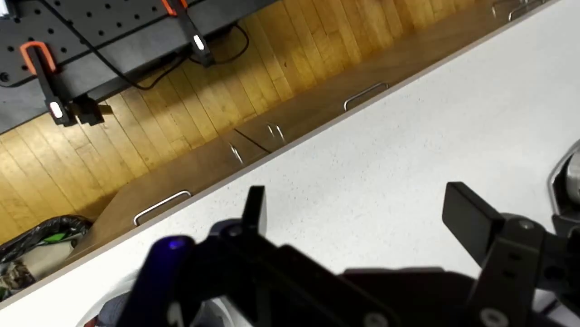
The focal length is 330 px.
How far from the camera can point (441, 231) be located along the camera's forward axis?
616 millimetres

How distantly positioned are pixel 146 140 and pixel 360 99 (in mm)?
905

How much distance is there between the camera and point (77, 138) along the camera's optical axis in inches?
46.71

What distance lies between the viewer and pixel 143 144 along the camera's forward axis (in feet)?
4.093

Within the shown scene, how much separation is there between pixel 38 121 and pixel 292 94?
3.017 feet

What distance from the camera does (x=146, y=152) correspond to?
1254mm

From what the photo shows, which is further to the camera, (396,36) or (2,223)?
(396,36)

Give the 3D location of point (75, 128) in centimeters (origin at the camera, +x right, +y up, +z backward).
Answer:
(-77.5, 11.2, -117.8)

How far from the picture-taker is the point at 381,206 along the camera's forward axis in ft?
1.861

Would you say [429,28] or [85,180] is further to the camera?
[429,28]

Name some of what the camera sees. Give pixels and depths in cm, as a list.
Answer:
- wood-plank floor [290, 64]: 136.5 cm
- black perforated table [113, 21]: 44.2 cm

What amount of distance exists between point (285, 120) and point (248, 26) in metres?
0.582

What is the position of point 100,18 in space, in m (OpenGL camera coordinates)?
(-0.255, 0.186, -0.437)

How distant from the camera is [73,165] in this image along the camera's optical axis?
3.926ft

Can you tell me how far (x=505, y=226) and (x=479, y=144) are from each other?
22.35 inches

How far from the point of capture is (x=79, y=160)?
1199mm

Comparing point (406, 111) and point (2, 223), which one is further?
point (2, 223)

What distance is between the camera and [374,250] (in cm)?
57.9
